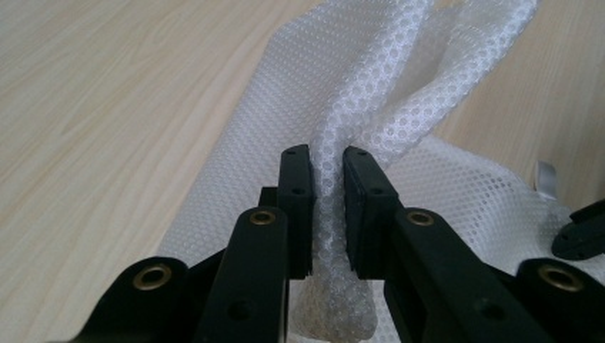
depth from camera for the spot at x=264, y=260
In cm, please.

Around 6.0 cm

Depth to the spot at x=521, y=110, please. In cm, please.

Around 22.9 cm

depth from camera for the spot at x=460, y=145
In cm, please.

Around 21.8 cm

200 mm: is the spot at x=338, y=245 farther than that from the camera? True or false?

False

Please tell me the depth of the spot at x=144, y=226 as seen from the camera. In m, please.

Around 0.196 m

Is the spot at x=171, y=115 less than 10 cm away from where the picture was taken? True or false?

False

